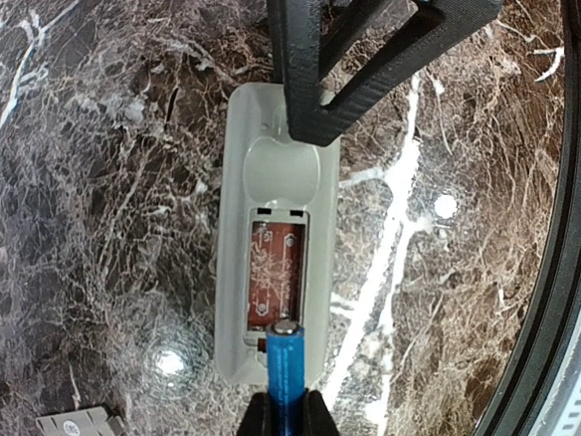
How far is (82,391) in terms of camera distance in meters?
0.144

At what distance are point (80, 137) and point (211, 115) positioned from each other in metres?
0.069

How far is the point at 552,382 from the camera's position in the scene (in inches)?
6.75

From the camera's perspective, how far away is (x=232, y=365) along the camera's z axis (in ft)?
0.449

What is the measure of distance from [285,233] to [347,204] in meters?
0.040

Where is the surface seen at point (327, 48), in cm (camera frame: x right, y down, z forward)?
(1.7, -7.7, 14.1)

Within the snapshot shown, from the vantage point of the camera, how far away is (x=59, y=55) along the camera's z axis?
0.145m

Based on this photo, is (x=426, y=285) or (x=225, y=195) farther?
(x=426, y=285)

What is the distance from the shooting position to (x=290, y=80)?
0.325 feet

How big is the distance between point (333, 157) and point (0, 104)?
190 mm

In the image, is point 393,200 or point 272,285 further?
point 393,200

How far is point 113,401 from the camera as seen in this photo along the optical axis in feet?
0.479

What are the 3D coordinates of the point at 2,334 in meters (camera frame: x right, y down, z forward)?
(-0.165, 0.067, 0.139)

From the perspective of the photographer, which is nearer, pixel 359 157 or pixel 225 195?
pixel 225 195

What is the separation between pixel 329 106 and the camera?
0.365ft

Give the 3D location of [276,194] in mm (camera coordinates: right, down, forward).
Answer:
(-6, -9, 133)

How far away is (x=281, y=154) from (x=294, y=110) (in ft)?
0.089

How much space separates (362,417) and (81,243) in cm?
17.1

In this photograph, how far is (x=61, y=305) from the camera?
0.144 meters

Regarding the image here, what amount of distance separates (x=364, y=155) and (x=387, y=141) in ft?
0.047

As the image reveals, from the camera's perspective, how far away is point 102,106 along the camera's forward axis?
14.8 centimetres
